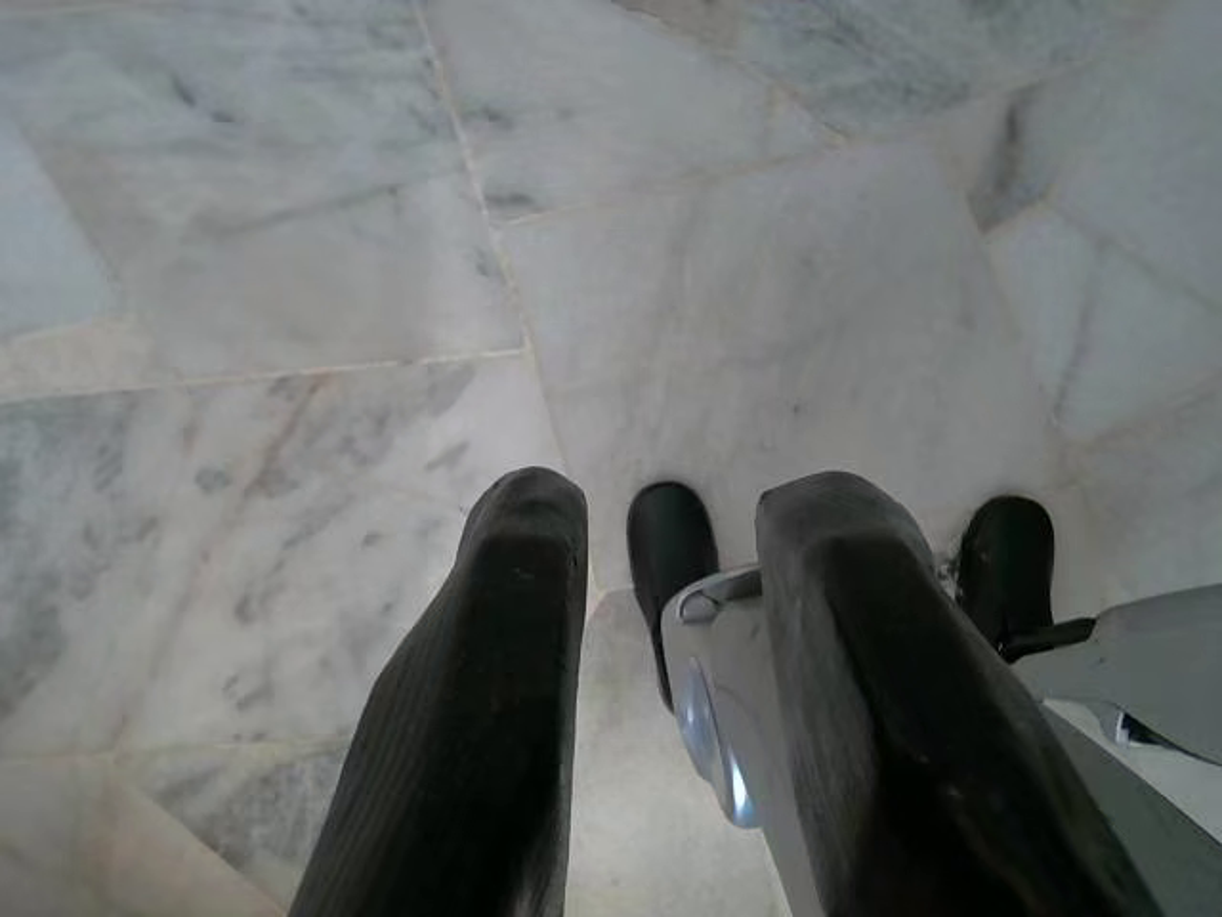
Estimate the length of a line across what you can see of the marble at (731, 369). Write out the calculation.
Real span: about 38.3 cm
Opposite edges: (551, 411), (1003, 306)
Apparent span = sqrt((1003 - 551)^2 + (411 - 306)^2) = 464 px
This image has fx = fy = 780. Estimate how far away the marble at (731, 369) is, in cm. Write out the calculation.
Distance from the camera = focal length * real span / apparent span = 780 * 38.3 / 464 = 64.4 cm
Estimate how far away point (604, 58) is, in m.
0.634
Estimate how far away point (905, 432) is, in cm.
64.1
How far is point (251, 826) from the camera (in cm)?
67.2
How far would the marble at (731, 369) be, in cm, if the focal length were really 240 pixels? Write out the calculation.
Distance from the camera = focal length * real span / apparent span = 240 * 38.3 / 464 = 19.8 cm
